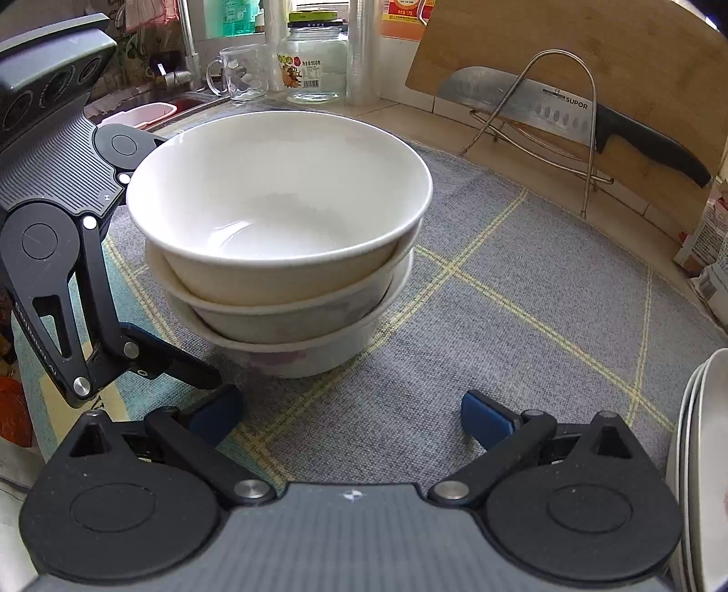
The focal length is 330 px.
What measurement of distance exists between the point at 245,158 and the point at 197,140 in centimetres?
2.6

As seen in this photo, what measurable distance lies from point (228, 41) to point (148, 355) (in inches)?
32.33

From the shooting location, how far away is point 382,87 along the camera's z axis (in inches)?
17.35

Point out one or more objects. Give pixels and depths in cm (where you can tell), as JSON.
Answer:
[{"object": "jar", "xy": [314, 64], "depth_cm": 38.0}, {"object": "sink", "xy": [190, 101], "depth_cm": 52.3}, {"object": "glass mug", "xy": [239, 73]}]

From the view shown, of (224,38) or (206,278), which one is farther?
(224,38)

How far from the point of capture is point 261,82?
16.97 inches

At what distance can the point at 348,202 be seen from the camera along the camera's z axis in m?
0.147

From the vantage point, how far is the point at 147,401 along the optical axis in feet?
0.475

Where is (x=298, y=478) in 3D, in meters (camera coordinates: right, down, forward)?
(-0.022, 0.069, 0.128)

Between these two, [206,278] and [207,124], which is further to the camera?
[207,124]

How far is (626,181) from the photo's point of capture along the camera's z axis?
0.221 m

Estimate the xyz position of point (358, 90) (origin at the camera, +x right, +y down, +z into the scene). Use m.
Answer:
(0.009, -0.318, 0.410)

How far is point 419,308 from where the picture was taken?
0.616 feet

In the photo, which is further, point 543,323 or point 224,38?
point 224,38

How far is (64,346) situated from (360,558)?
12.3 centimetres

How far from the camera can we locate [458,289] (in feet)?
0.645

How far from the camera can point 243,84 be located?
1.374 ft

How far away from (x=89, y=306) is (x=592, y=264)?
12.78 inches
